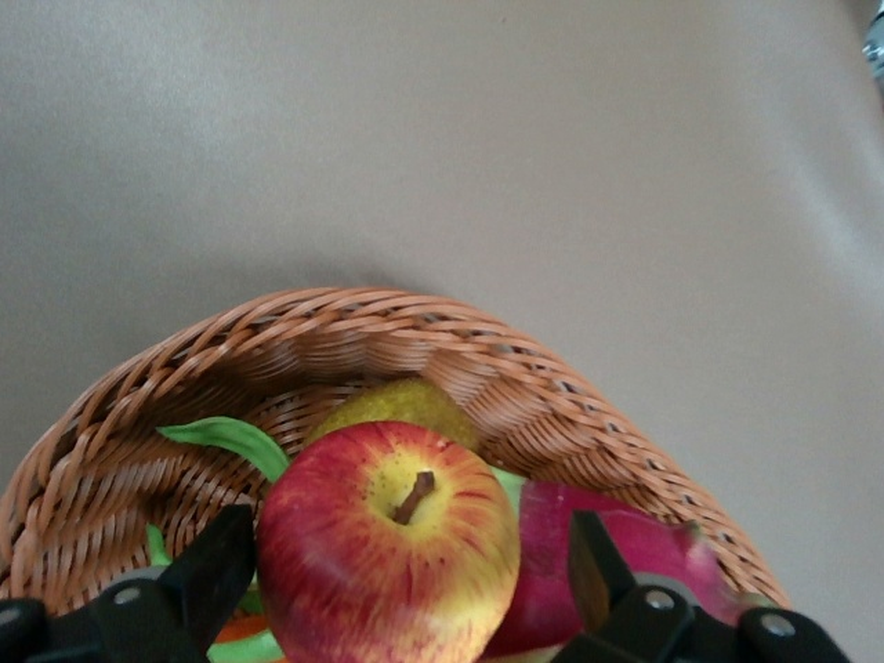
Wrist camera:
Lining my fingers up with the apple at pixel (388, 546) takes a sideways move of 4 millimeters left.
